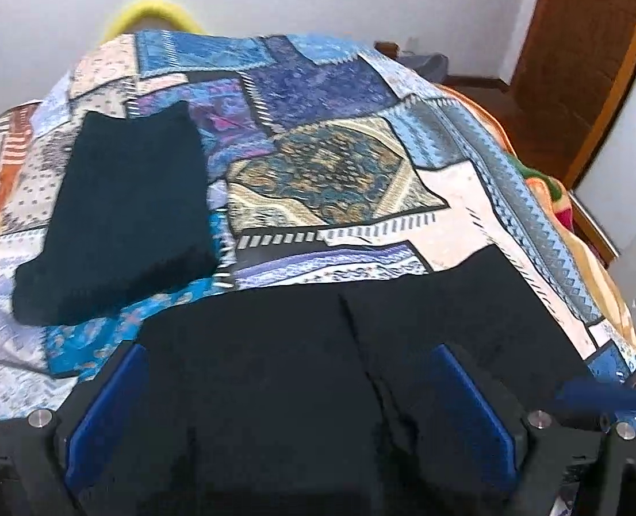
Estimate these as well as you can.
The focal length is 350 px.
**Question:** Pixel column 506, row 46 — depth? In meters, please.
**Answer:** 1.763 meters

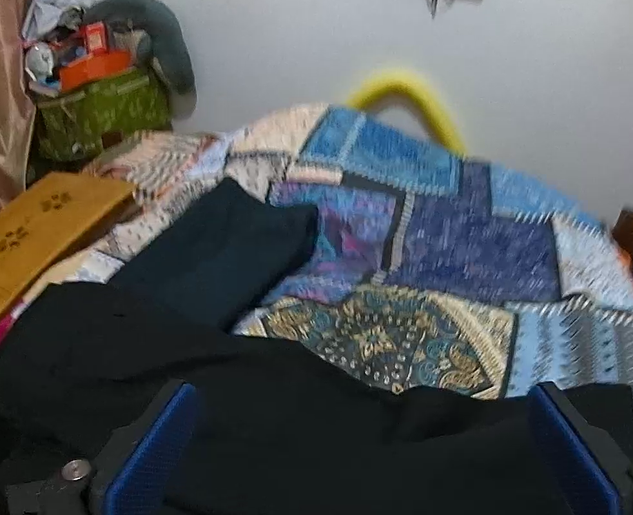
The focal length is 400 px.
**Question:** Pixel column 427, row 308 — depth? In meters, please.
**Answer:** 0.359 meters

